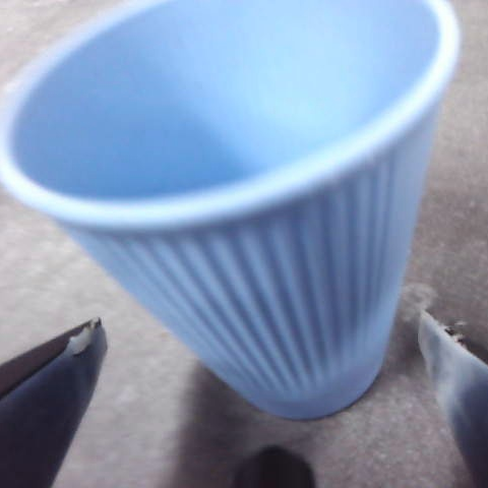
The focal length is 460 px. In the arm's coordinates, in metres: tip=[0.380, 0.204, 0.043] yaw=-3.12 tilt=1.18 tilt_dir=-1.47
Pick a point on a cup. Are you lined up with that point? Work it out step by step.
Cup: at (240, 214)
Spot straight below the gripper: (280, 379)
Offset right in the image ≈ 0.008 m (measured parallel to the ground, though from here the point appears left of the landing spot)
Offset up in the image ≈ -0.033 m (measured parallel to the ground, though from here the point appears above the landing spot)
Image right, in the arm's axes = (cos(yaw), sin(yaw)) = (cos(-3.12), sin(-3.12)) = (-1.000, -0.022)
Image up, in the arm's axes = (-sin(yaw), cos(yaw)) = (0.022, -1.000)
Move = offset right · image right + offset up · image up = 0.008 · (-1.000, -0.022) + (-0.033) · (0.022, -1.000) = (-0.009, 0.033) m
New position = tip + move = (0.380, 0.204) + (-0.009, 0.033) = (0.371, 0.237) m
Distance to move = √((-0.009)² + 0.033²) = 0.034 m
Lined up (within 0.02 m)? 0.034 ≥ 0.02, so no
